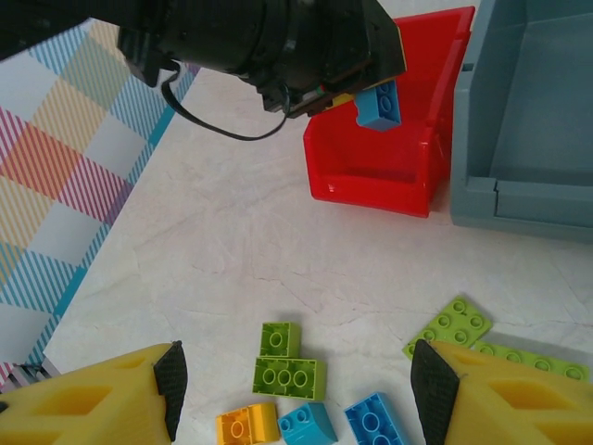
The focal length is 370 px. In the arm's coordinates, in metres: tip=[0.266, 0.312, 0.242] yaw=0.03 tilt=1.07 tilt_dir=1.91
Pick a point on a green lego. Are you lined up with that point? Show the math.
Green lego: at (284, 377)
Spot straight below the gripper: (449, 408)
Gap right in the image ≈ -0.131 m
Gap up in the image ≈ 0.029 m
Image right, in the arm's axes = (cos(yaw), sin(yaw)) = (cos(0.03), sin(0.03)) = (1.000, 0.030)
Image up, in the arm's axes = (-sin(yaw), cos(yaw)) = (-0.030, 1.000)
Move = gap right · image right + gap up · image up = -0.131 · (1.000, 0.030) + 0.029 · (-0.030, 1.000) = (-0.132, 0.025) m
Goal = tip + move = (0.266, 0.312) + (-0.132, 0.025) = (0.134, 0.337) m
Distance to move = √((-0.132)² + 0.025²) = 0.134 m
Lined up (within 0.02 m)? 0.134 ≥ 0.02, so no
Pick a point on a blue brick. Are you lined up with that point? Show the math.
Blue brick: at (308, 425)
Spot straight below the gripper: (449, 408)
Gap right in the image ≈ -0.102 m
Gap up in the image ≈ -0.009 m
Image right, in the arm's axes = (cos(yaw), sin(yaw)) = (cos(0.03), sin(0.03)) = (1.000, 0.030)
Image up, in the arm's axes = (-sin(yaw), cos(yaw)) = (-0.030, 1.000)
Move = gap right · image right + gap up · image up = -0.102 · (1.000, 0.030) + (-0.009) · (-0.030, 1.000) = (-0.102, -0.012) m
Goal = tip + move = (0.266, 0.312) + (-0.102, -0.012) = (0.164, 0.300) m
Distance to move = √((-0.102)² + (-0.012)²) = 0.103 m
Lined up (within 0.02 m)? 0.103 ≥ 0.02, so no
